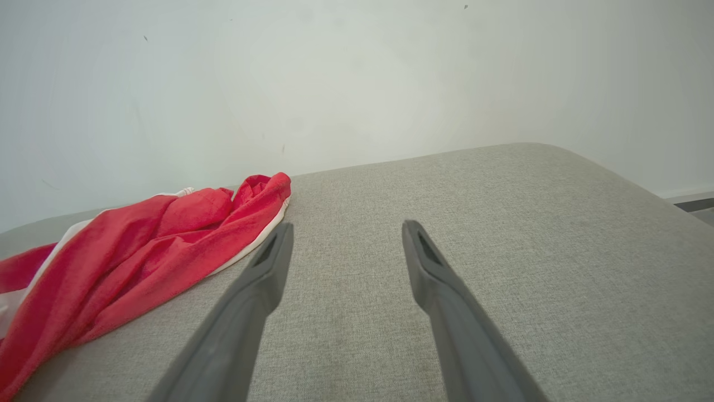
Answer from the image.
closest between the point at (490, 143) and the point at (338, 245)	the point at (338, 245)
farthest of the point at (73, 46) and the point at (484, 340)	the point at (73, 46)
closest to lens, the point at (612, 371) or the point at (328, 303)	the point at (612, 371)
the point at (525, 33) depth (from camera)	48.0 centimeters
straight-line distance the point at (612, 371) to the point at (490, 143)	52.5 centimeters
